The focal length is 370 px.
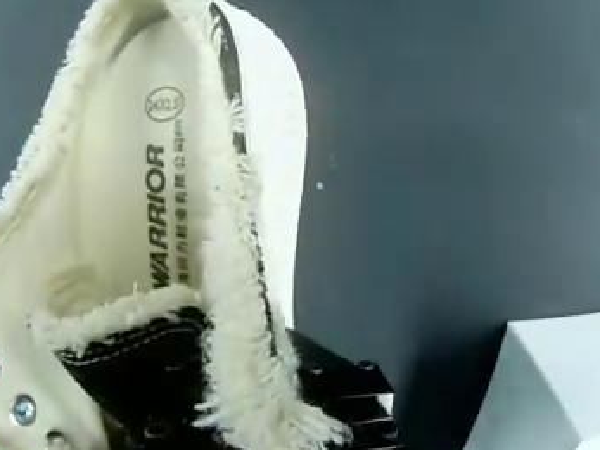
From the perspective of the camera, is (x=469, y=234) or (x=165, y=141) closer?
(x=165, y=141)

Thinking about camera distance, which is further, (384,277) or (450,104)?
(384,277)

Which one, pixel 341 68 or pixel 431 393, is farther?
pixel 431 393

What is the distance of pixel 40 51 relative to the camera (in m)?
0.252

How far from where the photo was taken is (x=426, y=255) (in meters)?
0.255

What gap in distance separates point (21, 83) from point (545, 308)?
20.65 inches

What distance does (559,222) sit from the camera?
23.3 centimetres

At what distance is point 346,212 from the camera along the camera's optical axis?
255 mm

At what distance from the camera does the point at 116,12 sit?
90mm

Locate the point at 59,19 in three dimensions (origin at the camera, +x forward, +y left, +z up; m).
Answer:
(0.242, 0.217, 0.186)

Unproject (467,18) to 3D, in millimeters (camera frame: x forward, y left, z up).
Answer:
(206, -121, 140)

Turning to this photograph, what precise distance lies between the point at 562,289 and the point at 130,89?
326 mm

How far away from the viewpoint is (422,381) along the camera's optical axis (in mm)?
284

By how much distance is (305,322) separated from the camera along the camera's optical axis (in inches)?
11.11

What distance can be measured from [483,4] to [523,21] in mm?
34

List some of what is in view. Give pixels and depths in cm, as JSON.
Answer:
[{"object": "insole", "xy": [158, 210], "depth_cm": 10.5}]

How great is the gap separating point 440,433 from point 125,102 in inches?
14.51

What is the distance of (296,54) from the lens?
0.757 ft
